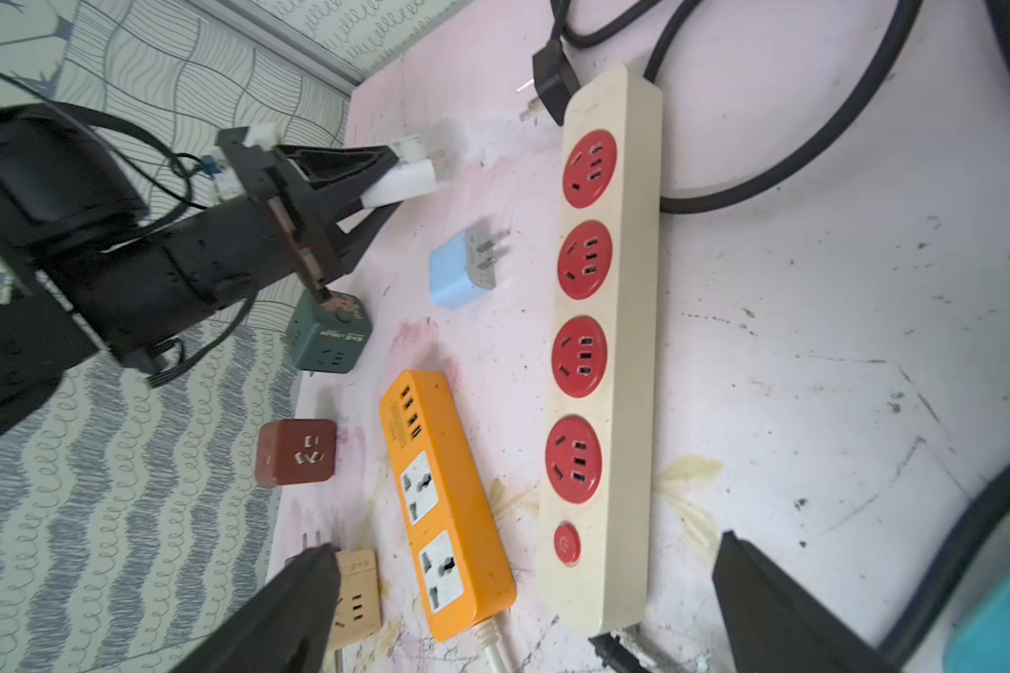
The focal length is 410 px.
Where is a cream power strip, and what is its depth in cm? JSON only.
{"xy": [594, 496], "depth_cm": 18.4}
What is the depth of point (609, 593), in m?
0.176
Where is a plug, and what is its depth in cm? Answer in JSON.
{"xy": [463, 259], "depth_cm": 29.1}
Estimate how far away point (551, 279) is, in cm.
26.9
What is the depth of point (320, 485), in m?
0.447
